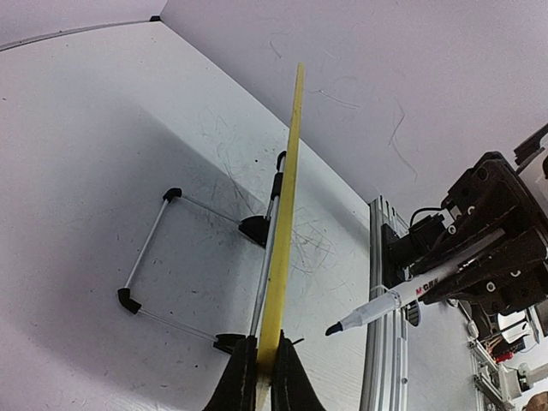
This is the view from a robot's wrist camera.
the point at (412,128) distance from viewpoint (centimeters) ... 61.2
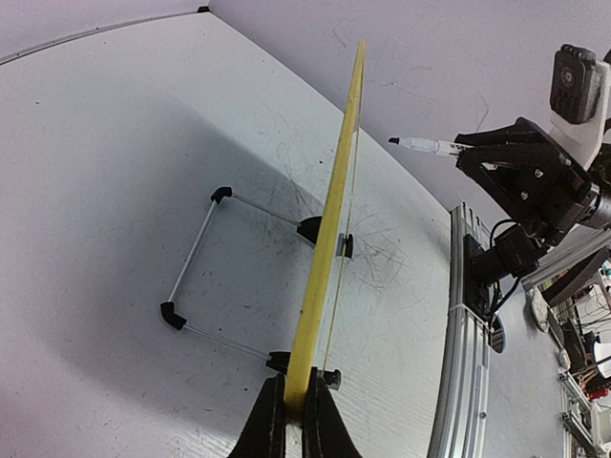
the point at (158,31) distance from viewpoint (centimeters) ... 46.3
